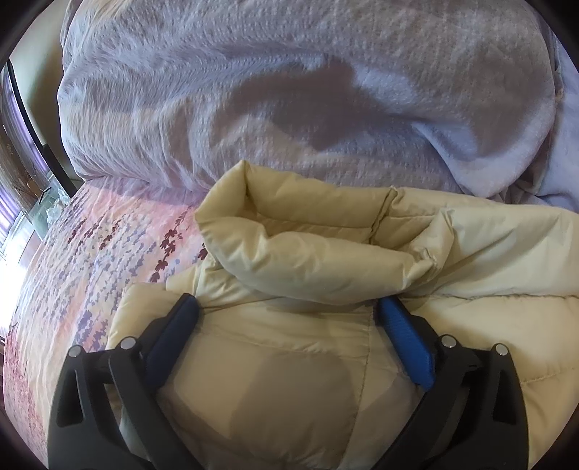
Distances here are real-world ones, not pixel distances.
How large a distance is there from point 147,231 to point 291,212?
0.14m

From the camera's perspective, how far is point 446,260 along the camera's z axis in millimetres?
80

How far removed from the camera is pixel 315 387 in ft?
0.26

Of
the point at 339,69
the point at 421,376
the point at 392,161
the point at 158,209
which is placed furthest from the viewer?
the point at 158,209

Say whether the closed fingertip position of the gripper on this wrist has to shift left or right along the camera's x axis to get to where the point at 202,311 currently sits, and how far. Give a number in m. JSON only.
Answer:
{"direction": "left", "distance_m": 0.046}

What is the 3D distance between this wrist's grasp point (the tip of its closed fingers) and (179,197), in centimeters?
13.2

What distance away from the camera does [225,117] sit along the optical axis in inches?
4.35

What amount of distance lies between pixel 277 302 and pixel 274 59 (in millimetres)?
125

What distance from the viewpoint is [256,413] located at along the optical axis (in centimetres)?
7.1

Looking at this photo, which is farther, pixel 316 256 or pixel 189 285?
pixel 189 285

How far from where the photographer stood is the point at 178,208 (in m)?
0.17

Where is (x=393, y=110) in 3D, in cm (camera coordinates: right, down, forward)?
(5.8, -7.0, 9.9)

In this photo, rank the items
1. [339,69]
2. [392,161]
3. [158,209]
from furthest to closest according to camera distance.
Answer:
[158,209] → [392,161] → [339,69]

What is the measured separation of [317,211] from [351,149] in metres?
0.05

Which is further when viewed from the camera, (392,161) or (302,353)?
(392,161)

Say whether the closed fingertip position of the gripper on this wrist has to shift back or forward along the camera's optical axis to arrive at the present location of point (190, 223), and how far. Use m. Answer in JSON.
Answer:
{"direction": "forward", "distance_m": 0.033}

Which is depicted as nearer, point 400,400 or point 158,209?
point 400,400

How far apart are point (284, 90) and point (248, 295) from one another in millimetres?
109

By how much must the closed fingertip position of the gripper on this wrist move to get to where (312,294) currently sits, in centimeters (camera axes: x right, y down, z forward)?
(1.0, -1.2, -4.5)

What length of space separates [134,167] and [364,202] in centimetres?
18.2

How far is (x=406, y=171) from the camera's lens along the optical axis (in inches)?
4.48

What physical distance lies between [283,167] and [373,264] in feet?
0.24

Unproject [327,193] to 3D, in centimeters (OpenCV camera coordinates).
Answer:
(1.6, -1.8, 9.1)

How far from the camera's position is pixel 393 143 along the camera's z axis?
0.11m

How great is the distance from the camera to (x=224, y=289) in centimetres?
10.5

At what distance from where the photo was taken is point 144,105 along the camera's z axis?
118 mm

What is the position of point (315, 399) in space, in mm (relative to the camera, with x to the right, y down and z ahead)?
(11, 69, 75)
